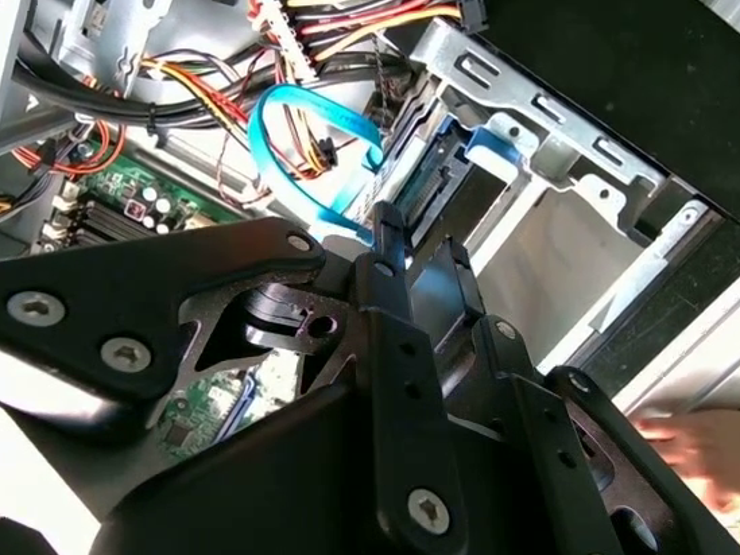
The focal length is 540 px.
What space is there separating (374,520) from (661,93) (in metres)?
0.13

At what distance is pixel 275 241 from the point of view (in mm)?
108

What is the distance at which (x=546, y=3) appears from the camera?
13.0 centimetres

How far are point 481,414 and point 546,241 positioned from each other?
196mm

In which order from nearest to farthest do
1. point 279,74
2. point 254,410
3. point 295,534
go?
1. point 295,534
2. point 279,74
3. point 254,410

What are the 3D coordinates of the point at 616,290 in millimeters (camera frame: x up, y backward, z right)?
(-4, -172, 81)

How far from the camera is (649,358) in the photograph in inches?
6.91

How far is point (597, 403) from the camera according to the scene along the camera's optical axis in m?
0.11

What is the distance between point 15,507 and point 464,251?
11.9cm

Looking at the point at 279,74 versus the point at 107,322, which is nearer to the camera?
the point at 107,322

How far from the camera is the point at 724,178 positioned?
14.8 centimetres

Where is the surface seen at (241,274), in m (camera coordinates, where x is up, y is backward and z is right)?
(0.001, -0.095, -0.023)

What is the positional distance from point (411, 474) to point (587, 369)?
0.13 m

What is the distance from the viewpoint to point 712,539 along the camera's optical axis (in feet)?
0.29

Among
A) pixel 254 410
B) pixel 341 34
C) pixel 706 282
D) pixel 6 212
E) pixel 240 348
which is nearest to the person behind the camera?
pixel 240 348

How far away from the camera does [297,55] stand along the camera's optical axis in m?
0.14

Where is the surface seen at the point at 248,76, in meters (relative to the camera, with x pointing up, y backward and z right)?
(0.092, -0.247, -0.056)

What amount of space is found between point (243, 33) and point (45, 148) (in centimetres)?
12.0

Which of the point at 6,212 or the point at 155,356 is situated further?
the point at 6,212

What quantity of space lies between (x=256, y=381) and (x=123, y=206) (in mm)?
148

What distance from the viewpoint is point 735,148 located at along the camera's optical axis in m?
0.14

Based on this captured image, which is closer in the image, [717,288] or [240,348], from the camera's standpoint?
[240,348]

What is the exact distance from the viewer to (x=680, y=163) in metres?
0.15
